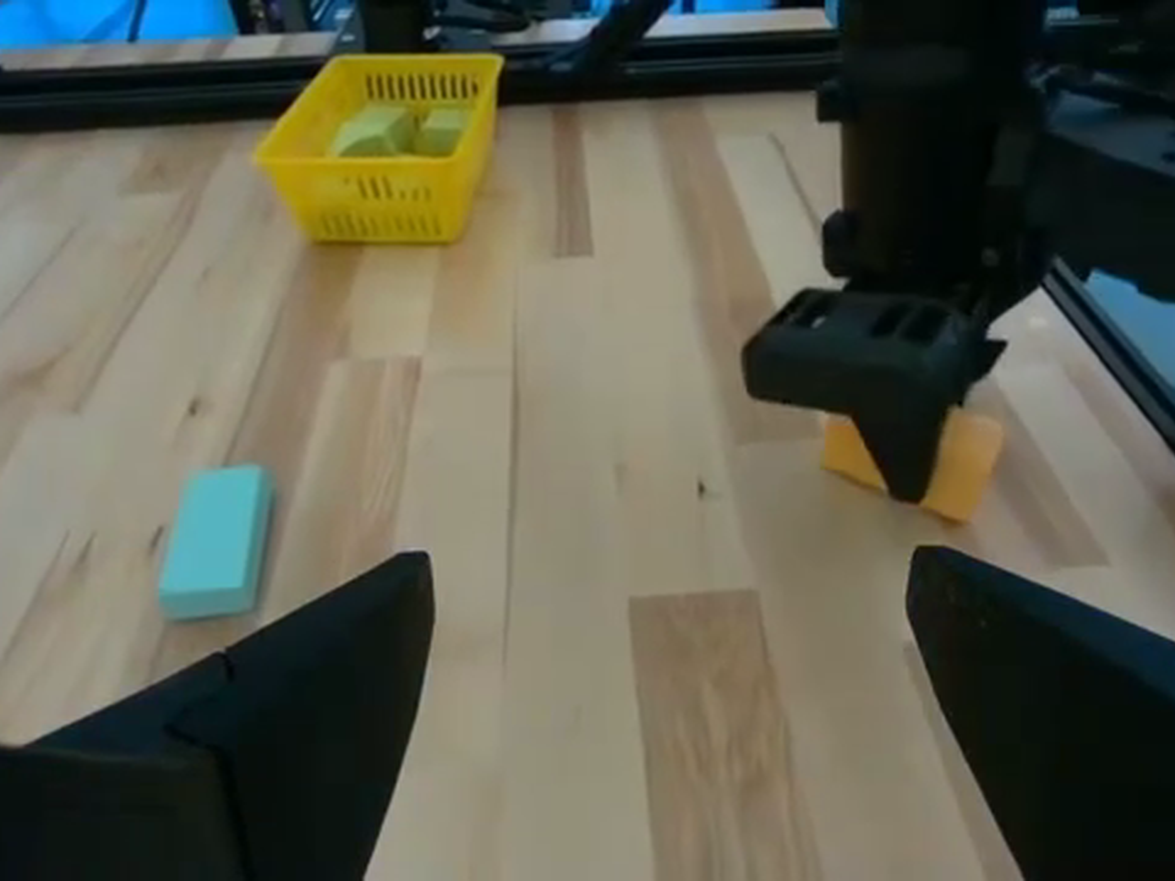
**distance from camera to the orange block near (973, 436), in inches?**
Approx. 11.6 inches

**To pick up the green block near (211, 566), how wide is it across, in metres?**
Approx. 0.033 metres

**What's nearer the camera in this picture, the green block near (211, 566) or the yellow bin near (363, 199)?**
The green block

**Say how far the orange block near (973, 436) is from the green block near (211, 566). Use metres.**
Approx. 0.280 metres

